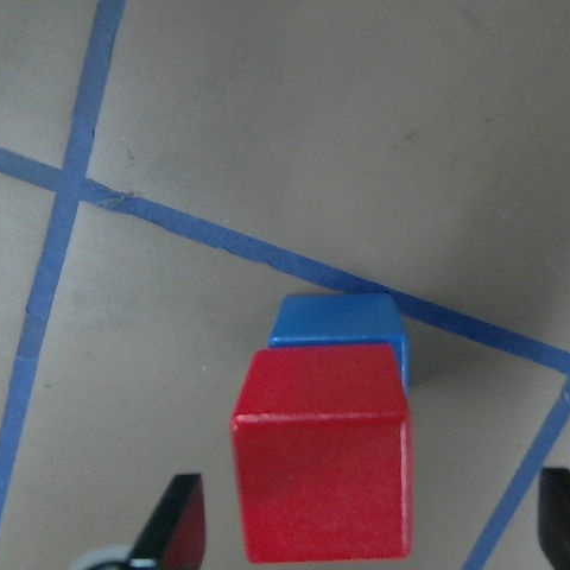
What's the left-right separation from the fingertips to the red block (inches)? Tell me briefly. 0.5 inches left to line up with the red block.
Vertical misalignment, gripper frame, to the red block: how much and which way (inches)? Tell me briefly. Just 0.9 inches up.
